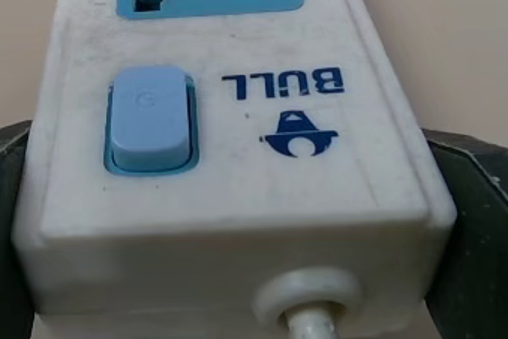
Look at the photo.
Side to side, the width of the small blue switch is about 1.1 centimeters.
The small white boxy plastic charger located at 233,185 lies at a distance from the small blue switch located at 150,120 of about 1.4 centimeters.
